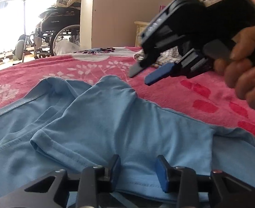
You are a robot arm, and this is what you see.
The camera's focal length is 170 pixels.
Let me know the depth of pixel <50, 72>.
32.5 cm.
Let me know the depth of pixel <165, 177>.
9.7 cm.
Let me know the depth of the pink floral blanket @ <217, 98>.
29.2 cm.
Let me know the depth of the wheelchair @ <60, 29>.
158.2 cm.
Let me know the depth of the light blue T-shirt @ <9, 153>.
13.9 cm.
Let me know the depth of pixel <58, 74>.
31.7 cm.
